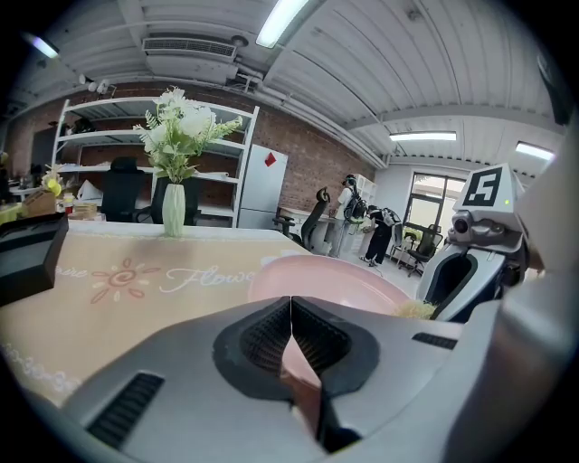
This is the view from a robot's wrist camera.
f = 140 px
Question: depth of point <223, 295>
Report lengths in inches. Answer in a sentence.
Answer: Point <223, 295> lies at roughly 6.5 in from the camera.

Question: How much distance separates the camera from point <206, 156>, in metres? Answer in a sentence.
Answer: The z-distance from the camera to point <206, 156> is 1.732 m.

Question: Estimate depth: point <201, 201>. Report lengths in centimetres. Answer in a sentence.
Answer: The estimated depth of point <201, 201> from the camera is 187.7 cm.

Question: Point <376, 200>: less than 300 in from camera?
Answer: yes

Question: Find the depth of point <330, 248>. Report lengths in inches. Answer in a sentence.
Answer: The camera is separated from point <330, 248> by 105.5 in.

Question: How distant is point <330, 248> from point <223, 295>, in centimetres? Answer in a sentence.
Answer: Point <223, 295> and point <330, 248> sit about 269.4 cm from each other.

